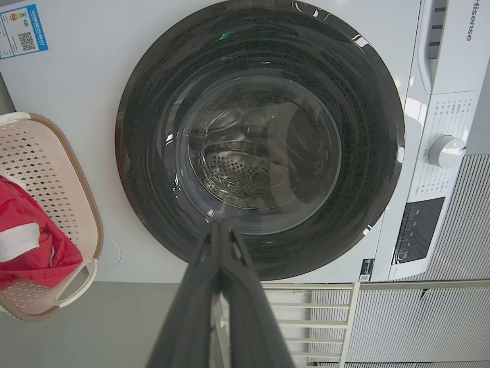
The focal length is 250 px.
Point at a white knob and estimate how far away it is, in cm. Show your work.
Position in the image: (446, 152)
Opposite edges: (440, 167), (452, 136)
Apparent size = sqrt((452 - 440)^2 + (167 - 136)^2) = 33 px
True size: about 5.0 cm
Depth = focal length * true size / apparent size = 250 * 5.0 / 33 = 37.9 cm
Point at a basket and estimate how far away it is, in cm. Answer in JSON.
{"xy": [20, 136], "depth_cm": 38.7}
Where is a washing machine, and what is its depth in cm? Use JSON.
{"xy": [270, 115], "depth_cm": 41.6}
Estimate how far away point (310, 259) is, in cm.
45.8
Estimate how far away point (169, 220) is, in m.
0.452
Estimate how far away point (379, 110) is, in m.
0.346
